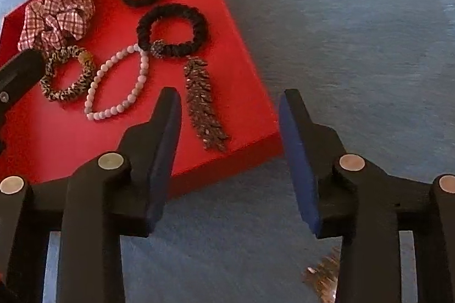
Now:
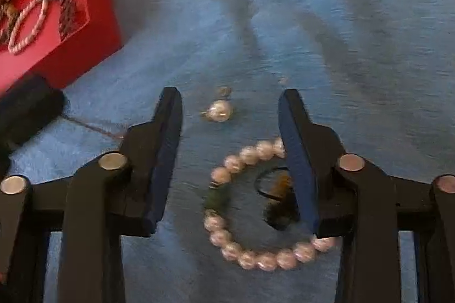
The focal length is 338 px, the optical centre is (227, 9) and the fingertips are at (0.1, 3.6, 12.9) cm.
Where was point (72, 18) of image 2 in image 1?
[207, 98]
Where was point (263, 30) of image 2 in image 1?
out of view
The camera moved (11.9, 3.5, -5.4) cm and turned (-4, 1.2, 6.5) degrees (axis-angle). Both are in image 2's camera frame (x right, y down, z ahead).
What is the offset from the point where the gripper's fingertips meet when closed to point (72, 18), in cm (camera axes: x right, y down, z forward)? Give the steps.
In image 1: (207, 98)
Lens distortion: too large to triangulate
Depth by eye ≈ 26.1 cm
Right of the camera ≈ -13.0 cm
Down from the camera ≈ 0.8 cm
Offset = (right, down, depth) − fingertips = (-13.0, 0.8, 26.1) − (0.1, 3.6, 12.9) = (-13.1, -2.8, 13.2) cm
Between the fingers? no
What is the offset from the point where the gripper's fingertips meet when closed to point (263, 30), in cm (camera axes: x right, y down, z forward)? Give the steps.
In image 1: out of view, so can't triangulate
Depth by eye ≈ 19.1 cm
Right of the camera = (x − centre x) × depth ÷ focal length = (263 − 227) × 19.1 ÷ 338 = 2.0 cm
Down from the camera = (y − centre y) × depth ÷ focal length = (30 − 9) × 19.1 ÷ 338 = 1.2 cm
Offset = (right, down, depth) − fingertips = (2.0, 1.2, 19.1) − (0.1, 3.6, 12.9) = (1.9, -2.4, 6.2) cm
Between the fingers? no
